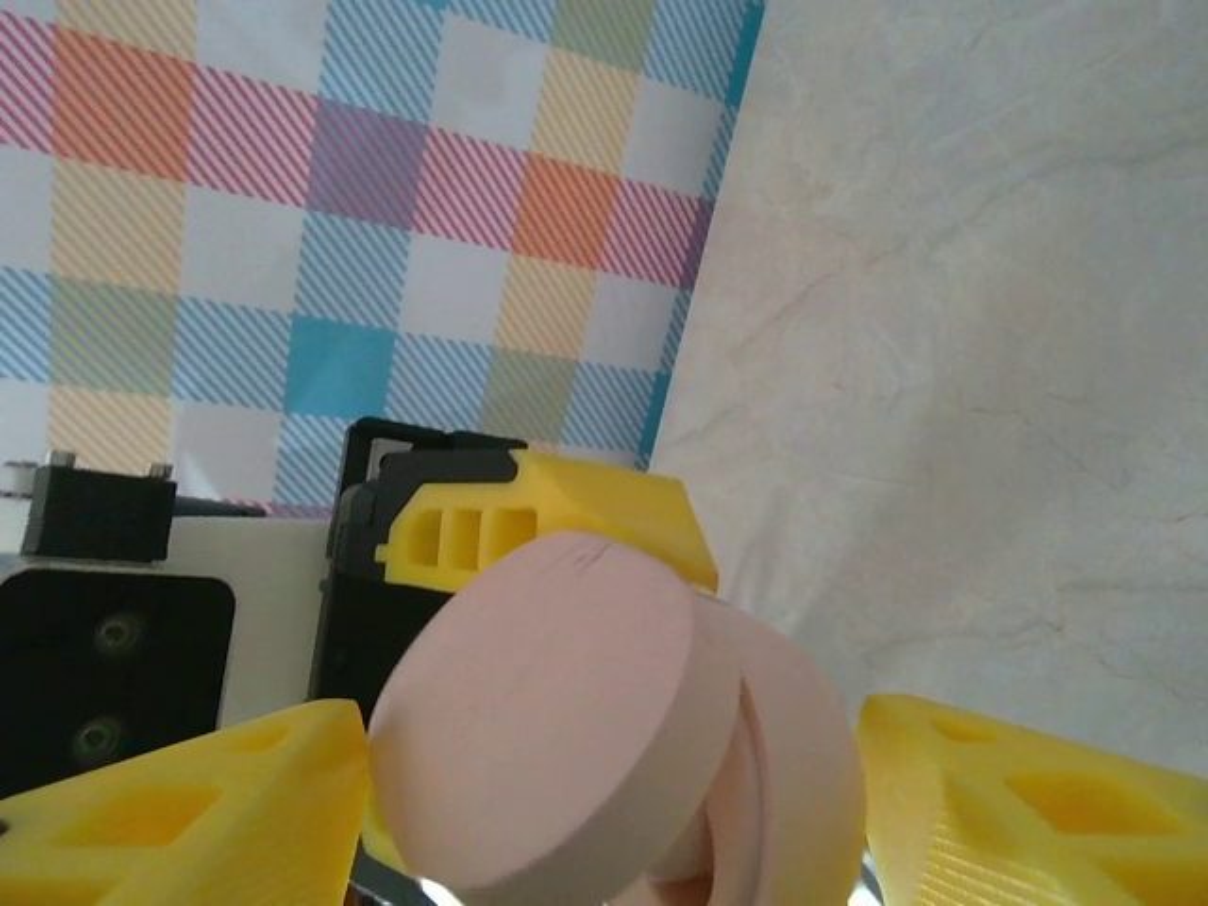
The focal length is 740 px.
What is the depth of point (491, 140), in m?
0.64
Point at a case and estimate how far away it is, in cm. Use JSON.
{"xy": [569, 757], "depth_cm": 7.1}
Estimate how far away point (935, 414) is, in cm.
40.6
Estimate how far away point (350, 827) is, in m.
0.09
